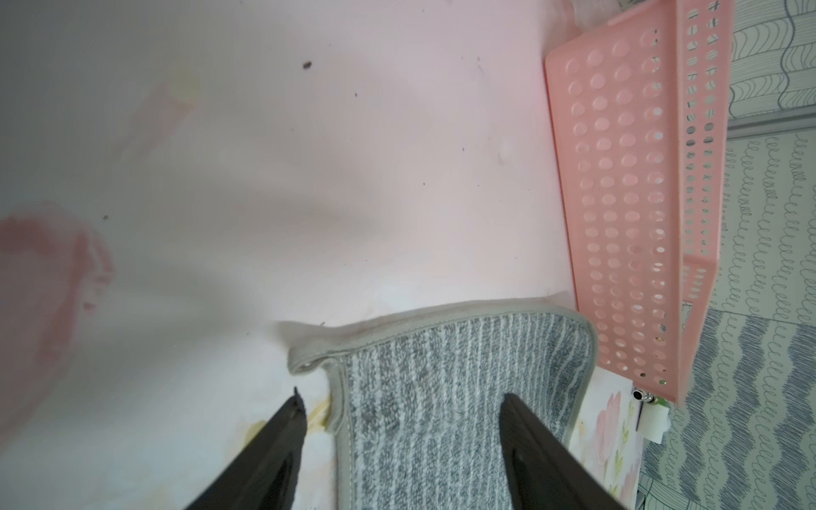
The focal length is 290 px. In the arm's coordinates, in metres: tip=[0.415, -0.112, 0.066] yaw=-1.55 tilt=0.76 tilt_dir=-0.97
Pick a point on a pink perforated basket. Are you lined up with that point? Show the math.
Pink perforated basket: at (638, 78)
Going straight down, the gripper lands at: (333, 352)
Gap right in the image ≈ 0.189 m
Gap up in the image ≈ 0.146 m
Image right, in the arm's axes = (cos(yaw), sin(yaw)) = (cos(-1.55), sin(-1.55)) = (0.021, -1.000)
Image up, in the arm's axes = (-sin(yaw), cos(yaw)) = (1.000, 0.021)
Move = gap right * image right + gap up * image up = 0.189 * (0.021, -1.000) + 0.146 * (1.000, 0.021) = (0.150, -0.186) m
Goal = tip + move = (0.415, -0.112) + (0.150, -0.186) = (0.565, -0.298) m
Length of the move = sqrt(0.150^2 + (-0.186)^2) = 0.239 m
Lined up (within 0.02 m)? 0.239 >= 0.02, so no
